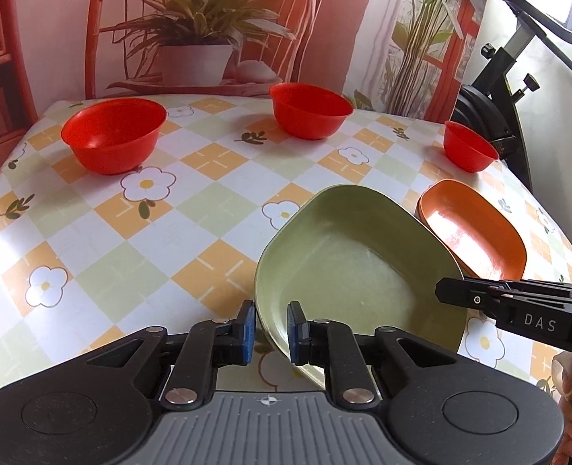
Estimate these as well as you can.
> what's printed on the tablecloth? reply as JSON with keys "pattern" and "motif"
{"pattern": "checked", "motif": "flowers"}
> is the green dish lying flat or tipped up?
tipped up on its side
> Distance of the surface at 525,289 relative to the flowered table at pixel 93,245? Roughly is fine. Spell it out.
Fourteen inches
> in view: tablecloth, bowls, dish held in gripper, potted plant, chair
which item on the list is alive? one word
plant
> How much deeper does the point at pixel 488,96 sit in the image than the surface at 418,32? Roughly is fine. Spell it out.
Seven inches
